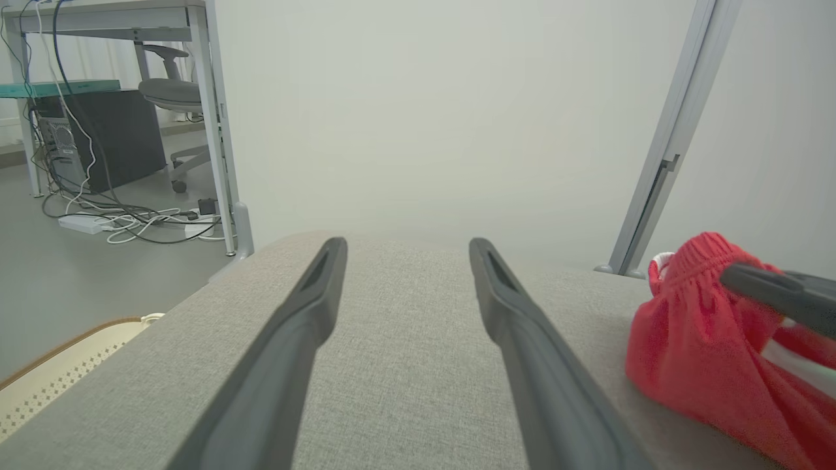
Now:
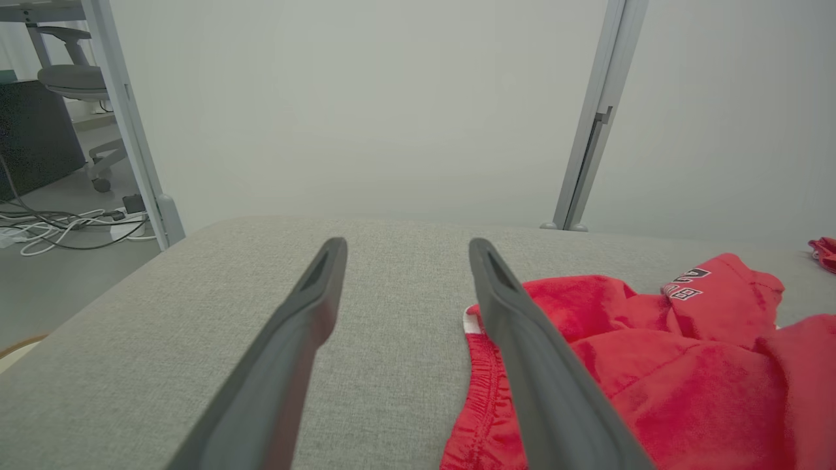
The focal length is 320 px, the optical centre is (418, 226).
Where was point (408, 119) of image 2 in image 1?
[471, 153]
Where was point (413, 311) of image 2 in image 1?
[482, 341]
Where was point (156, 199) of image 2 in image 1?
[231, 205]
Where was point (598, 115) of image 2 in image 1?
[664, 161]
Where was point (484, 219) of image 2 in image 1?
[537, 255]
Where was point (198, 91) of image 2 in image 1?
[284, 114]
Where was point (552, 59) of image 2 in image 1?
[620, 106]
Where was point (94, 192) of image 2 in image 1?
[172, 192]
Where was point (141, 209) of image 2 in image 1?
[212, 211]
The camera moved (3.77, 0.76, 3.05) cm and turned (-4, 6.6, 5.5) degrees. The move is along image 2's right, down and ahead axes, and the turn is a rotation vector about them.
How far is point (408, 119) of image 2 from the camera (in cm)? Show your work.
Match in image 1: (471, 153)
Lens distortion: small
Corrected for the turn = (471, 153) rotated by (4, -6.6, -5.5) degrees = (426, 127)
Parallax in x = 426 - 408 = 18 px
Pixels from centre = 426 - 418 = 8 px
Depth = (focal length × move right - pixels from centre × move ahead) / parallax = (320 × 3.77 - 8 × 3.05) / 18 = (1206.4 - 24.4) / 18 = 1182 / 18 = 65.7 cm
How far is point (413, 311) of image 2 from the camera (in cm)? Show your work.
Match in image 1: (482, 341)
Lens distortion: small
Corrected for the turn = (482, 341) rotated by (4, -6.6, -5.5) degrees = (453, 310)
Parallax in x = 453 - 413 = 40 px
Pixels from centre = 453 - 418 = 35 px
Depth = (focal length × move right - pixels from centre × move ahead) / parallax = (320 × 3.77 - 35 × 3.05) / 40 = (1206.4 - 106.75) / 40 = 1099.65 / 40 = 27.5 cm
